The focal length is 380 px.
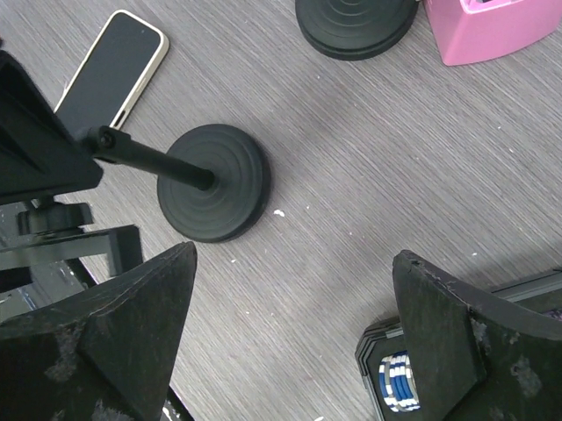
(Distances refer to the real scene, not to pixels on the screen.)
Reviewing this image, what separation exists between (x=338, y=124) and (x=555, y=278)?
0.685ft

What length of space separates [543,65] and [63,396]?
1.250 feet

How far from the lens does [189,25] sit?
15.55 inches

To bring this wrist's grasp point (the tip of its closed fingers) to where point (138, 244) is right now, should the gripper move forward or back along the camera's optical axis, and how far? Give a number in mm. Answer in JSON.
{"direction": "forward", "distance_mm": 47}

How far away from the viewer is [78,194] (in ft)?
1.361

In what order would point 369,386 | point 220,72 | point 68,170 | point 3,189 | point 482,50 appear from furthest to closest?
point 220,72
point 482,50
point 369,386
point 68,170
point 3,189

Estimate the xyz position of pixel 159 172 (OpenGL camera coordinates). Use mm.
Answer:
(-86, 27, -273)

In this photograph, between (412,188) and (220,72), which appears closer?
(412,188)

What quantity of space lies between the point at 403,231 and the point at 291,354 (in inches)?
5.84

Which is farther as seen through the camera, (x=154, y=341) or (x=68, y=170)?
(x=68, y=170)

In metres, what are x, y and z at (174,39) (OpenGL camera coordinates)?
(-0.110, 0.177, -0.399)

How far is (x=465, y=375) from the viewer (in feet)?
0.268

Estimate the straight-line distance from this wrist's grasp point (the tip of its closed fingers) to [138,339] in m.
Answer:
0.066

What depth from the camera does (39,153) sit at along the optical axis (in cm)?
17.8

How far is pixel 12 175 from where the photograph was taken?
0.549 ft

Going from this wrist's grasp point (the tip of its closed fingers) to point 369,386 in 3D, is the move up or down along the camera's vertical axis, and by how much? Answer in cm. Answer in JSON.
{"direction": "down", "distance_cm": 11.0}

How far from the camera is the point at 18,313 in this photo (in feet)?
1.361

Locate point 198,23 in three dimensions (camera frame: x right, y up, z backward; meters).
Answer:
(-0.084, 0.192, -0.392)

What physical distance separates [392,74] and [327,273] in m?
0.187

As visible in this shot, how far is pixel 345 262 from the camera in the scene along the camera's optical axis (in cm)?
33.4

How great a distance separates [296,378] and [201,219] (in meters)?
0.168

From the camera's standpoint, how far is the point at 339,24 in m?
0.334

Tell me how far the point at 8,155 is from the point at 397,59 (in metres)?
0.301

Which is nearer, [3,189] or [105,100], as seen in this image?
[3,189]

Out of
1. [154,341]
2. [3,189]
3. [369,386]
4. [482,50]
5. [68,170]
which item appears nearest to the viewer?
[154,341]

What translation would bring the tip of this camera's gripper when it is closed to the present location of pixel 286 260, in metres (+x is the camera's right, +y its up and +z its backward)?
(0.001, -0.029, -0.198)

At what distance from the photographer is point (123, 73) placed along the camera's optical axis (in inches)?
15.65
